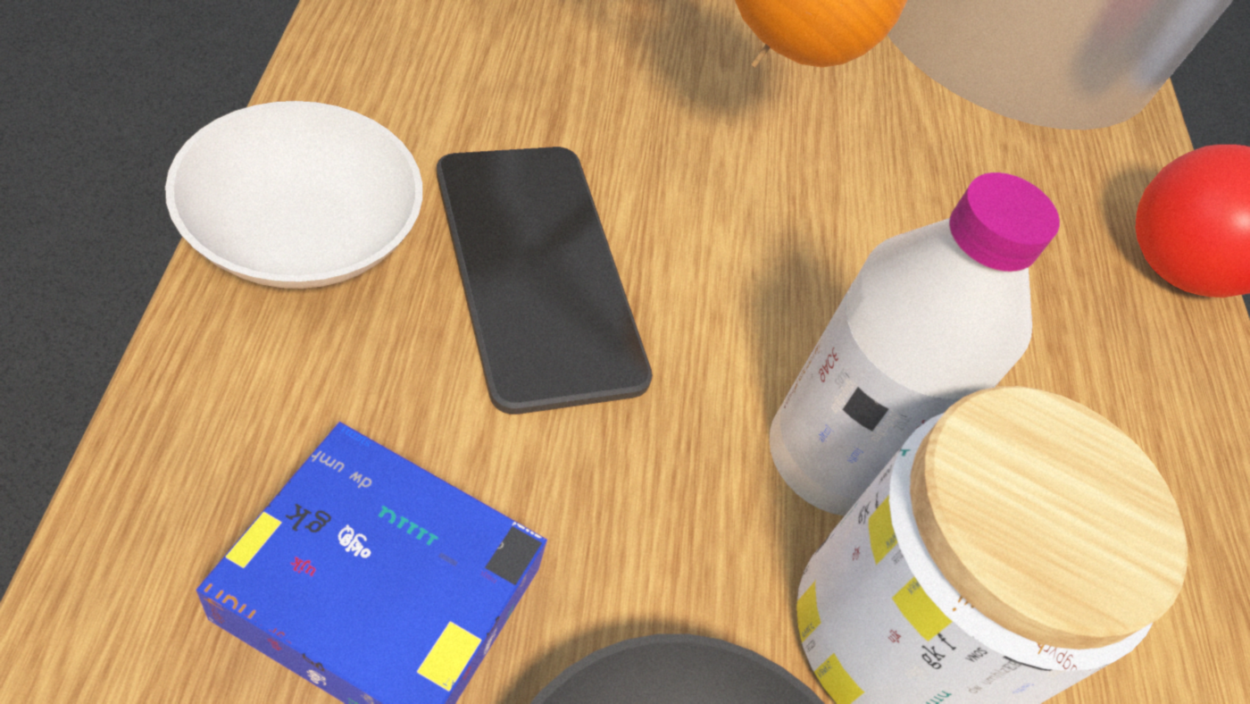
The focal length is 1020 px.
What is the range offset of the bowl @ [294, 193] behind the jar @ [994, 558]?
17 cm.

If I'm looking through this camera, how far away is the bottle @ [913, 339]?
33 cm.

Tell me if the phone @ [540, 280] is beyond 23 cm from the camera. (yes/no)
Yes.

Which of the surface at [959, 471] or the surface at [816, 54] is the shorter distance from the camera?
The surface at [959, 471].

